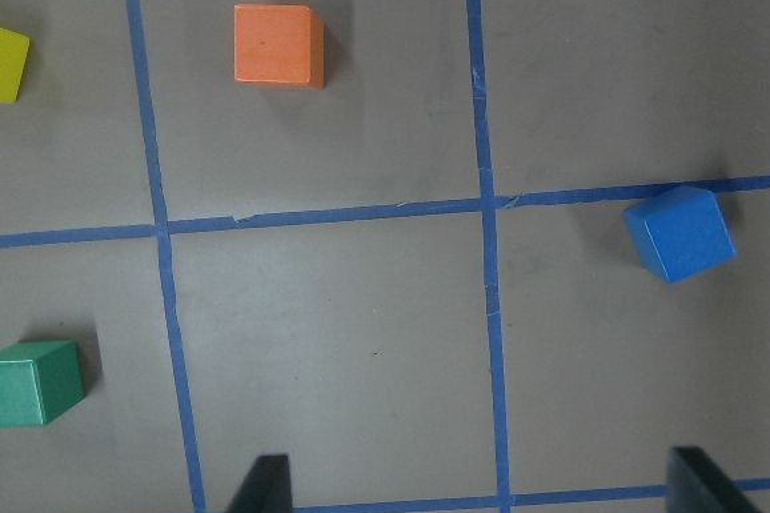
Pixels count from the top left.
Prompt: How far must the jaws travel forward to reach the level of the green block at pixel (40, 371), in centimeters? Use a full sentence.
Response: Along where the gripper points, the separation between its tips and the green block at pixel (40, 371) is 27.4 cm.

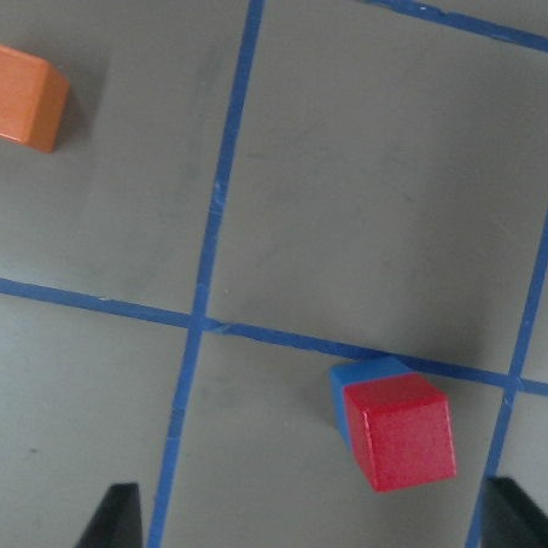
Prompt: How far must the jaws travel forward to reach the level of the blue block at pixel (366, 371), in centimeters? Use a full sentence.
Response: Along where the gripper points, the separation between its tips and the blue block at pixel (366, 371) is 21.8 cm.

